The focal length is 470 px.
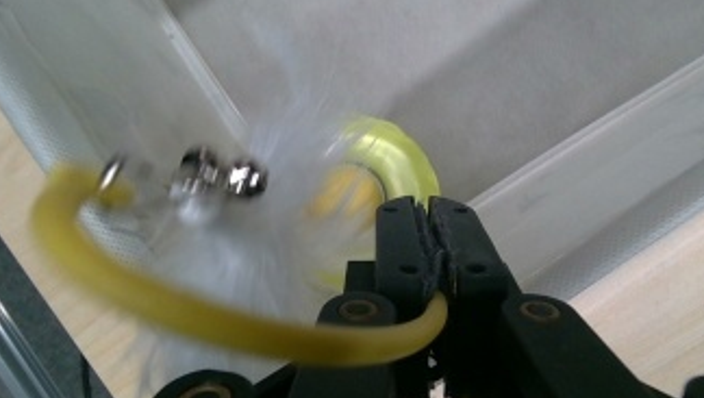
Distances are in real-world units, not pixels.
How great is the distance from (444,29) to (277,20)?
10.5 cm

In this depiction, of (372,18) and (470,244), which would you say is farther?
(372,18)

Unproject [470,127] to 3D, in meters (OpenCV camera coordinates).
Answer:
(0.074, -0.045, 0.293)

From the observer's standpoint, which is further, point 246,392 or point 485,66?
point 485,66

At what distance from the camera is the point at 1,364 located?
1.017 meters

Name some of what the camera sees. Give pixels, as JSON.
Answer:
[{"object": "thin yellow cord", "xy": [246, 329]}, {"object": "yellow ring", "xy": [392, 157]}]

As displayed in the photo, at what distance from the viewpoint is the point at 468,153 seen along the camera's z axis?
29.4cm

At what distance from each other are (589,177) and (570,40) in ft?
0.277

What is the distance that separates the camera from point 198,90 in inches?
11.82

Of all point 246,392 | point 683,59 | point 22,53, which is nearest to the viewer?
point 246,392

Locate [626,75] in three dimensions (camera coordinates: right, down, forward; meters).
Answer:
(0.167, -0.075, 0.278)

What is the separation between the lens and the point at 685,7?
27.2 cm

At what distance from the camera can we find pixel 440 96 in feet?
0.966

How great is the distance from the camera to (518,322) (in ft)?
0.224

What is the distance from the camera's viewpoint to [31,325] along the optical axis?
1036 mm

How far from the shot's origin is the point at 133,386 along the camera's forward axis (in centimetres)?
33.7
